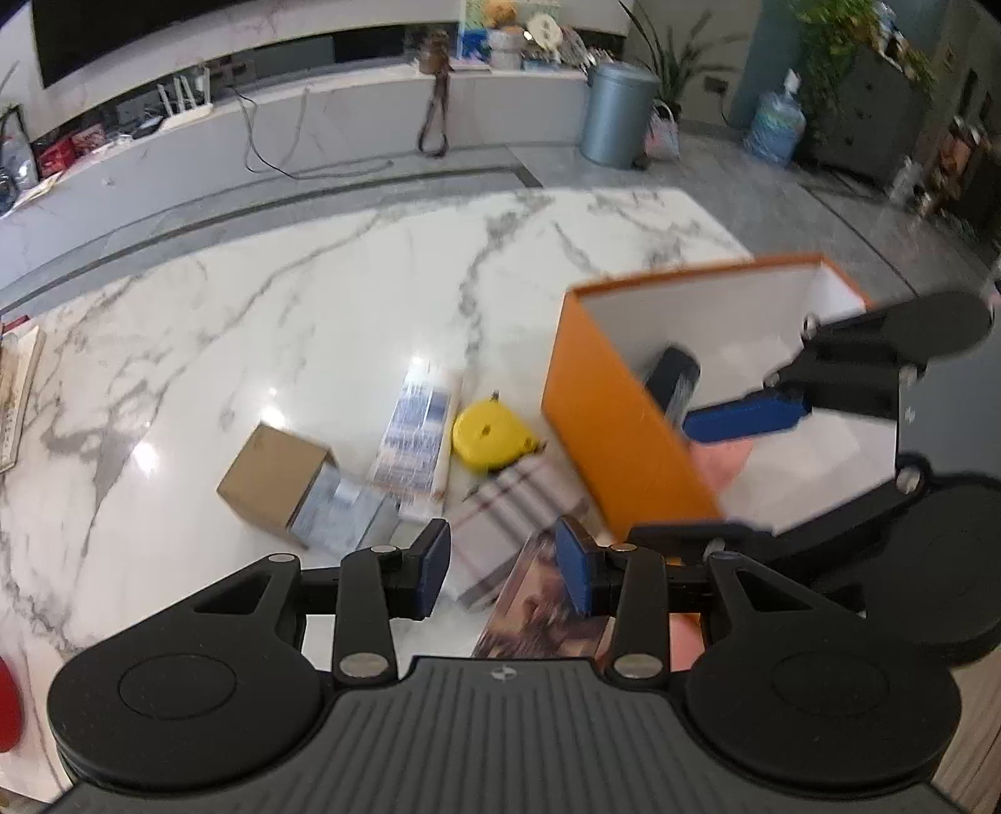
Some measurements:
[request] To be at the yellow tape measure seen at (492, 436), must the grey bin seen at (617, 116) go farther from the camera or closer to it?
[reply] Closer
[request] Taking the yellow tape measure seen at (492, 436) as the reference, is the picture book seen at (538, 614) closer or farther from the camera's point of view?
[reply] Closer
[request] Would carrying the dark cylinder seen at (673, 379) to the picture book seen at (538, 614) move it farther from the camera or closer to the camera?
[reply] Closer
